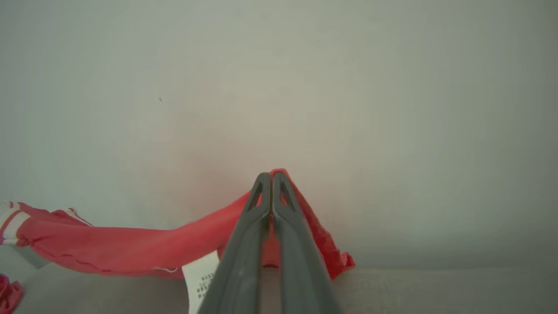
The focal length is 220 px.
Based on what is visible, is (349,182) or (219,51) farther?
(349,182)

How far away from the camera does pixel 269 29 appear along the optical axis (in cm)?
25.0

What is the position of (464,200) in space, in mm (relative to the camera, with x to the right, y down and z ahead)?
(244, 58, 273)

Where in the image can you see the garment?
(130,244)

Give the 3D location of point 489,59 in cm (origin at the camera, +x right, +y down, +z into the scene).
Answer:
(21.1, -9.6, 20.3)

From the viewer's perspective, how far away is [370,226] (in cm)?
33.5

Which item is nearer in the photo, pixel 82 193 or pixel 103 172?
pixel 103 172

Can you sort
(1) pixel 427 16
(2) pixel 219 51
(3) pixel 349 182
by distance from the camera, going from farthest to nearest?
1. (3) pixel 349 182
2. (2) pixel 219 51
3. (1) pixel 427 16

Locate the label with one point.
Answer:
(202, 278)

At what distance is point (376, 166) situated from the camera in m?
0.29

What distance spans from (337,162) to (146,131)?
1.088ft

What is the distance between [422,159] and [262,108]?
0.711 feet

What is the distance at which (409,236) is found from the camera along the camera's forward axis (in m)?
0.32

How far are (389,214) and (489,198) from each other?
0.12 metres

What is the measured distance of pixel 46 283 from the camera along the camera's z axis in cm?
39.8

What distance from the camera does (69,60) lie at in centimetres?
36.1

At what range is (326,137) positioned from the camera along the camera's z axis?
289 millimetres

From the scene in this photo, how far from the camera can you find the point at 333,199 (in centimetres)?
33.1

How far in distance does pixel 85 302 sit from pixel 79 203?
1.240ft
